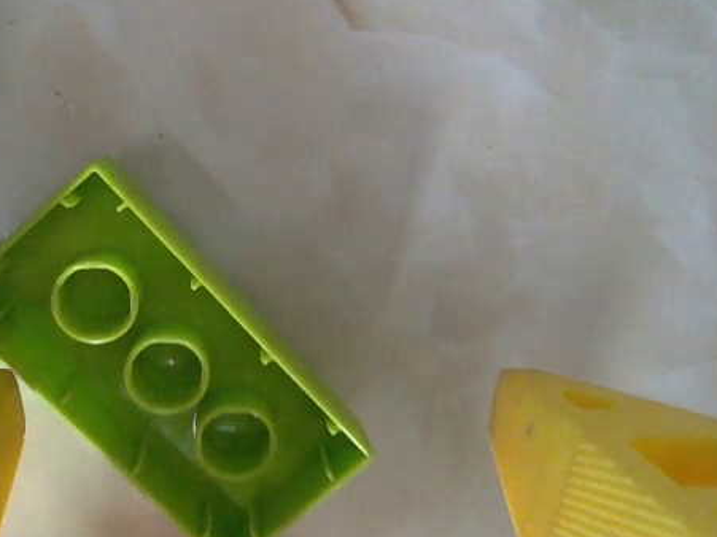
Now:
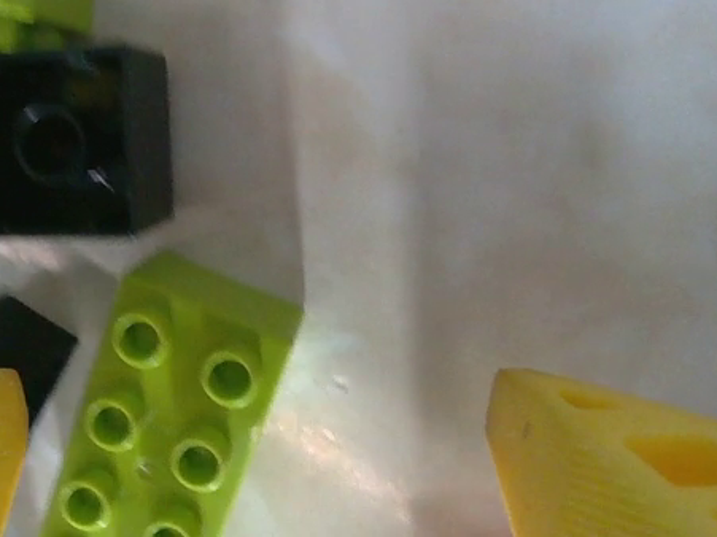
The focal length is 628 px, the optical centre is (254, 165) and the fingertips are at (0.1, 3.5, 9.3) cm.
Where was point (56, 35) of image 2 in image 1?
out of view
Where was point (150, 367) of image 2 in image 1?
out of view
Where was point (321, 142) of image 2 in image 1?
[74, 124]
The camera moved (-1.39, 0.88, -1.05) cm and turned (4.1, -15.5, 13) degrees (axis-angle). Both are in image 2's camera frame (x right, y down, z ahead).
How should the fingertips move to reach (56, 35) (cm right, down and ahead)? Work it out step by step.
Same point in image 1: out of view, so can't triangulate
Depth ≈ 11.5 cm
Right of the camera = (x - centre x) × depth / focal length = (56 - 254) × 11.5 / 628 = -3.6 cm
Down from the camera = (y - centre y) × depth / focal length = (35 - 165) × 11.5 / 628 = -2.4 cm
From the fingertips = (right, down, depth) - fingertips = (-3.6, -2.4, 11.5) - (0.1, 3.5, 9.3) = (-3.7, -5.9, 2.2) cm
Between the fingers? no
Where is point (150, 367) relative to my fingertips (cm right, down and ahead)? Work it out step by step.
Same point in image 1: out of view, so can't triangulate
Depth ≈ 10.5 cm
Right of the camera = (x - centre x) × depth / focal length = (150 - 254) × 10.5 / 628 = -1.7 cm
Down from the camera = (y - centre y) × depth / focal length = (367 - 165) × 10.5 / 628 = 3.4 cm
From the fingertips = (right, down, depth) - fingertips = (-1.7, 3.4, 10.5) - (0.1, 3.5, 9.3) = (-1.8, -0.1, 1.2) cm
Between the fingers? maybe
